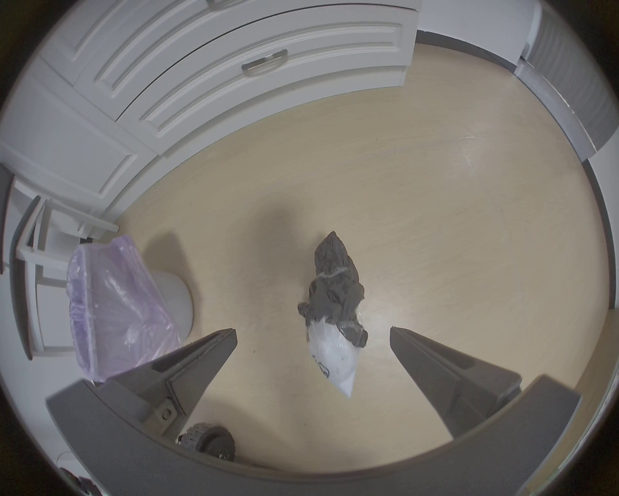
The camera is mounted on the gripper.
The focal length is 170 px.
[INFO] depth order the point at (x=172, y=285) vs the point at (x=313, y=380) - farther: the point at (x=172, y=285)
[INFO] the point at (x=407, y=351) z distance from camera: 6.9cm
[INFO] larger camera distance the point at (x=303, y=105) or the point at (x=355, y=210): the point at (x=303, y=105)
